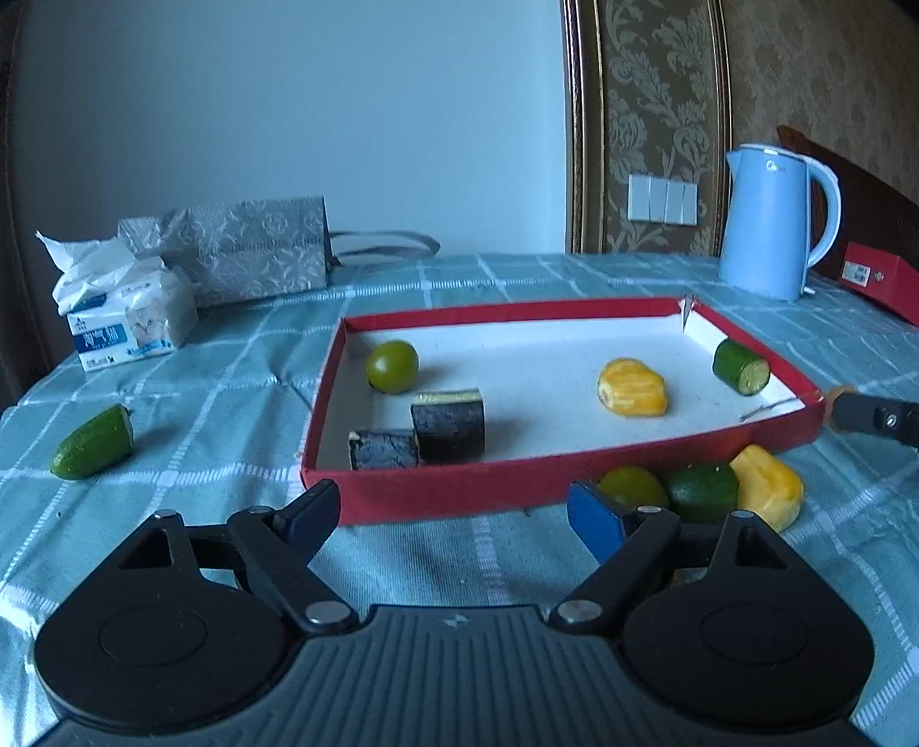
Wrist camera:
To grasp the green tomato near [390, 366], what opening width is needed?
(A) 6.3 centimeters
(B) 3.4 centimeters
B
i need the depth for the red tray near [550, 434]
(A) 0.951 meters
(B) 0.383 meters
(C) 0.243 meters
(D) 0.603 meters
C
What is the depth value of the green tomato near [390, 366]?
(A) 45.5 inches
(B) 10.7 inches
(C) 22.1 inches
B
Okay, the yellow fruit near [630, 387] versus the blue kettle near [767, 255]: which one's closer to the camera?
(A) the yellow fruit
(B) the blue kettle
A
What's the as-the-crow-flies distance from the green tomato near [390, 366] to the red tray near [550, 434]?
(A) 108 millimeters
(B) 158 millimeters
A
